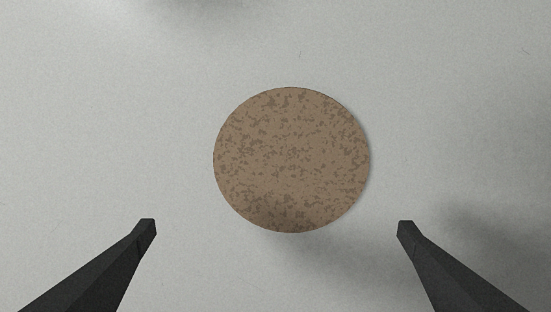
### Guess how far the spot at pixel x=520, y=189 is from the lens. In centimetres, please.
In camera coordinates, the spot at pixel x=520, y=189 has a depth of 20.2cm.

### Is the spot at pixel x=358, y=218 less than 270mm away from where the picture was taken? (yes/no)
yes

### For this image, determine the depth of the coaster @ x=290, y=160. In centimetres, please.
The coaster @ x=290, y=160 lies at roughly 19.8cm from the camera.

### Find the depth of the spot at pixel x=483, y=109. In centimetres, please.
The spot at pixel x=483, y=109 sits 18.6cm from the camera.

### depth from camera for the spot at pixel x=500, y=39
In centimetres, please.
The camera is separated from the spot at pixel x=500, y=39 by 17.3cm.

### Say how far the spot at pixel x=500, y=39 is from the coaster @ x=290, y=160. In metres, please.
The distance from the spot at pixel x=500, y=39 to the coaster @ x=290, y=160 is 0.130m.

